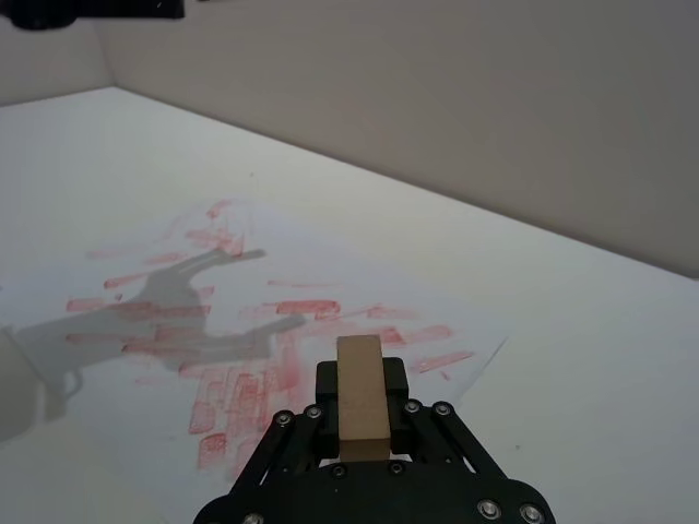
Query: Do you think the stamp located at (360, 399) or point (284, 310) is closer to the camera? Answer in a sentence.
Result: That's the stamp located at (360, 399).
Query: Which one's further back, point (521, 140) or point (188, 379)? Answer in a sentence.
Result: Point (521, 140) is farther.
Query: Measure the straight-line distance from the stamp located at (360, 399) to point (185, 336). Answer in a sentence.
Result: I get 163 mm.
